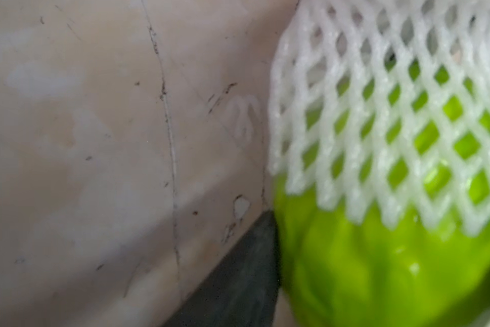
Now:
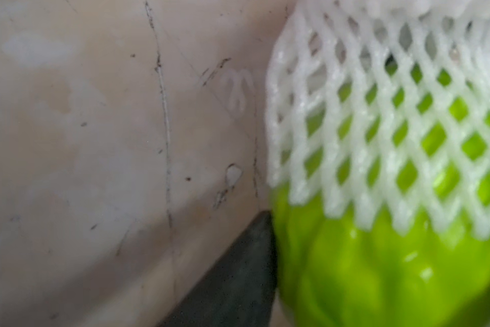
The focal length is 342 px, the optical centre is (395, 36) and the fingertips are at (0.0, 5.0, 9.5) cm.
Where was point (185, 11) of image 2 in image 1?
[189, 35]
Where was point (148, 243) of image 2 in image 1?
[156, 283]
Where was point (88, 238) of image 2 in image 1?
[95, 279]
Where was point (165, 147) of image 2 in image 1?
[171, 180]
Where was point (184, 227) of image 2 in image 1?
[192, 264]
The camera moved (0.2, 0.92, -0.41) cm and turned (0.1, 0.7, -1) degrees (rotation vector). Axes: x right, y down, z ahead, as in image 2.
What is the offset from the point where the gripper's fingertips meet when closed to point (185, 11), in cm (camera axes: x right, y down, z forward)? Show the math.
In image 1: (189, 35)
Lens distortion: small, but non-square pixels can throw off triangulation
Depth ≈ 16.3 cm
Right of the camera = (x - centre x) * depth / focal length = (185 - 395) * 16.3 / 342 = -10.0 cm
Down from the camera = (y - centre y) * depth / focal length = (11 - 36) * 16.3 / 342 = -1.2 cm
Offset = (right, down, depth) - fingertips = (-10.0, -1.2, 16.3) - (0.0, 5.0, 9.5) = (-10.0, -6.2, 6.8) cm
Between the fingers? no
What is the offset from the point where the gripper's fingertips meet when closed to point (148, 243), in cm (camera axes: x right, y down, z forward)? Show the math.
In image 1: (156, 283)
Lens distortion: small
With the camera's turn undone = (156, 283) rotated by (-0.1, -0.7, 1) degrees = (145, 282)
Parallax in y = 282 - 243 = 39 px
Pixels from centre = 282 - 36 = 246 px
Depth = (focal length * move down - pixels from centre * move ahead) / parallax = (342 * 0.92 - 246 * (-0.41)) / 39 = (314.64 - (-100.86)) / 39 = 415.5 / 39 = 10.7 cm
Right of the camera ≈ -7.8 cm
Down from the camera ≈ 6.1 cm
Offset = (right, down, depth) - fingertips = (-7.8, 6.1, 10.7) - (0.0, 5.0, 9.5) = (-7.8, 1.1, 1.2) cm
Between the fingers? no
